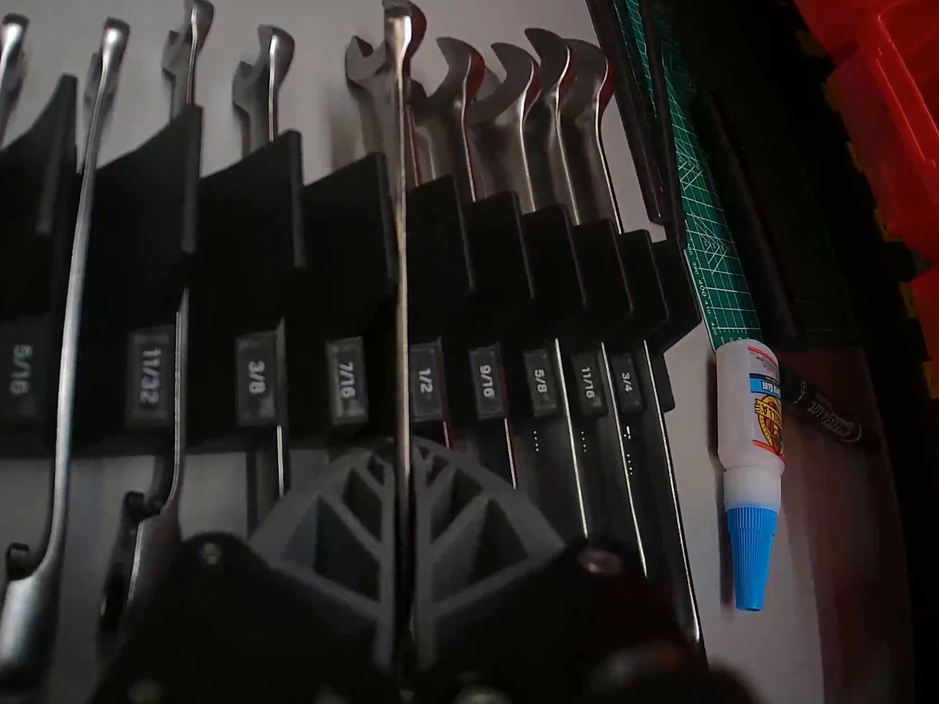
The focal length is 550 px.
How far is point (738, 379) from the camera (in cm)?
21.4
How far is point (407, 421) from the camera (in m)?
0.10
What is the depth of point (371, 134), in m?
0.16
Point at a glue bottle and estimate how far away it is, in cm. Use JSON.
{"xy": [748, 369], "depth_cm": 21.5}
